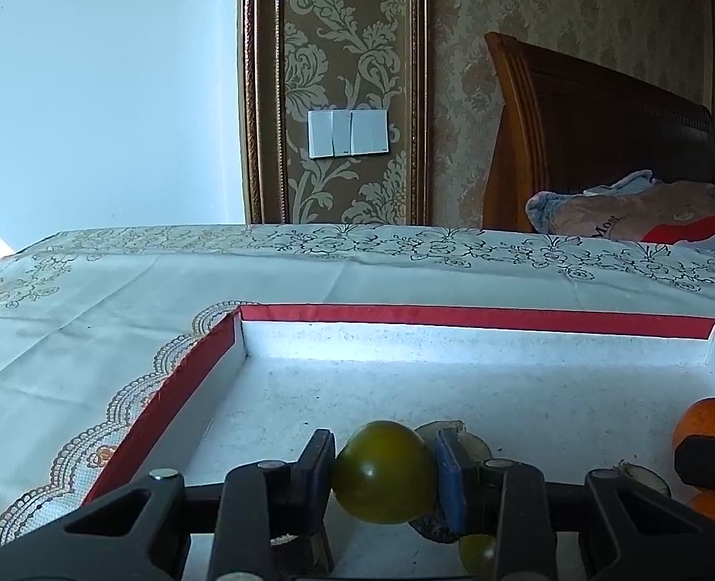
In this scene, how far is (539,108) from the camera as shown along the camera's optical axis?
43.15 inches

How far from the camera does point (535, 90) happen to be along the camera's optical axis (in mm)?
1091

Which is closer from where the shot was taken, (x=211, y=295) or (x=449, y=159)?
(x=211, y=295)

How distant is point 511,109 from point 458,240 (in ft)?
2.347

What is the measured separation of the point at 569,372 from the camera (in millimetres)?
266

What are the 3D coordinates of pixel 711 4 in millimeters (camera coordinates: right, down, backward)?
(1852, -1593, -1762)

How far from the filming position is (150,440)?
19.1 centimetres

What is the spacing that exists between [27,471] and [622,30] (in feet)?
6.441

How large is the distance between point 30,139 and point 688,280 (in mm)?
958

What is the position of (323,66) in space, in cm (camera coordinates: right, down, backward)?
(-6.7, -41.6, -83.8)

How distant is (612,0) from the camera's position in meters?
1.335

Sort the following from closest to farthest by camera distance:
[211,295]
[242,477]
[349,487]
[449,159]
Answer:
[242,477] → [349,487] → [211,295] → [449,159]

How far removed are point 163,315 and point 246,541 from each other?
324 mm

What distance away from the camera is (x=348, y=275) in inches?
16.85

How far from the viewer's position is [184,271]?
0.457 metres

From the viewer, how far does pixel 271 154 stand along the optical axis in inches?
32.81

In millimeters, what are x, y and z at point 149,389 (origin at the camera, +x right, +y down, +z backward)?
(-124, 57, -268)

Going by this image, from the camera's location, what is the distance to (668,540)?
0.193 ft

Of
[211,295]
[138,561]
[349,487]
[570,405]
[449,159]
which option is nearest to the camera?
[138,561]

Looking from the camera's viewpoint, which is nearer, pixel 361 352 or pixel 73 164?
pixel 361 352

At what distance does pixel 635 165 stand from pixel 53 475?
1.711m

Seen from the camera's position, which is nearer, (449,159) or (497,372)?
(497,372)

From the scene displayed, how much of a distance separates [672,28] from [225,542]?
8.017 ft
